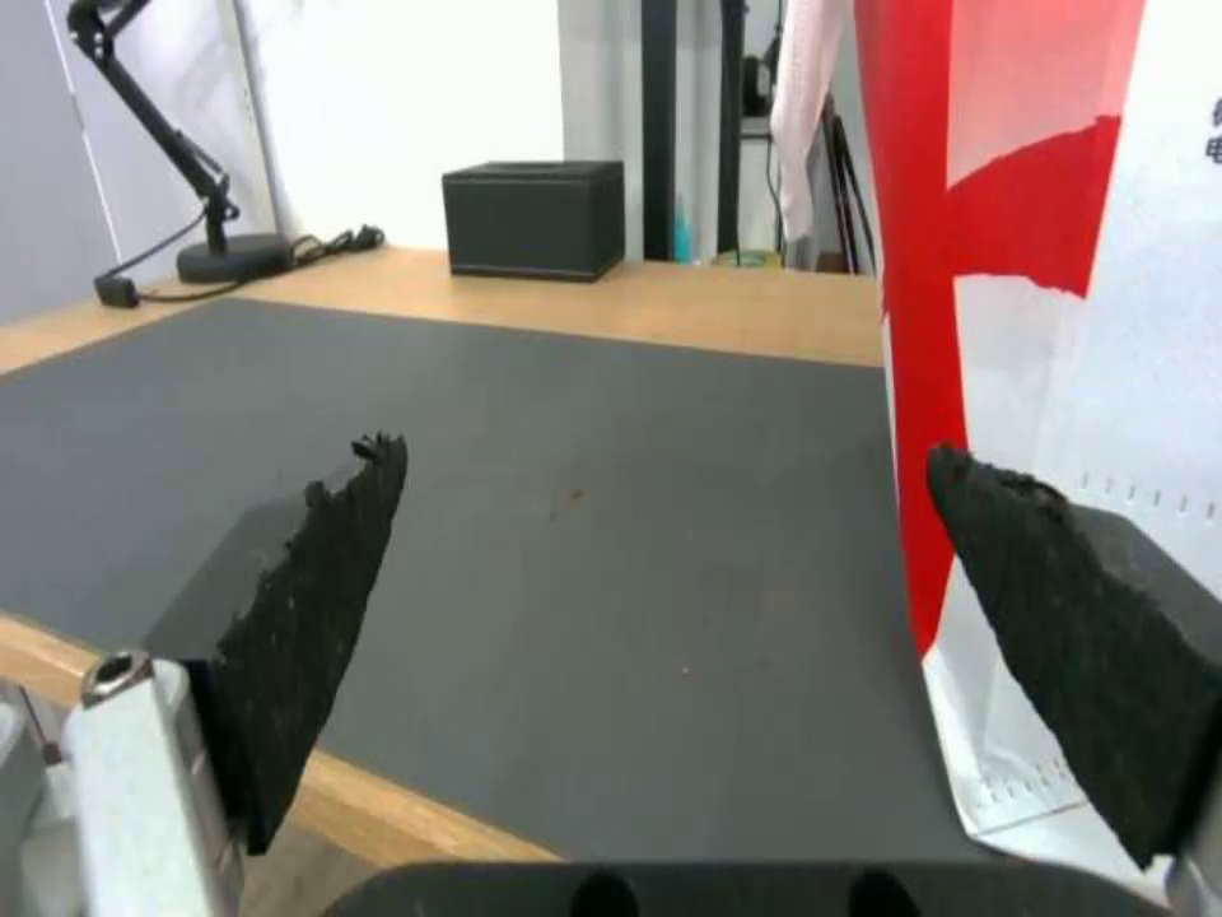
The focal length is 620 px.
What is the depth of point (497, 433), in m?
0.46
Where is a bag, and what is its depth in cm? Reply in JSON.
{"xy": [1083, 317], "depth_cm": 16.5}
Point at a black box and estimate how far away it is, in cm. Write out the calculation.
Position in the image: (535, 218)
Edge pixels: (446, 221), (624, 221)
Span in the image = 624 - 446 = 178 px
True span ≈ 22.7 cm
Distance from the camera = focal length × true span / span in the image = 620 × 22.7 / 178 = 79.1 cm
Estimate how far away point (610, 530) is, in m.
0.36
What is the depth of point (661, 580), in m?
0.32
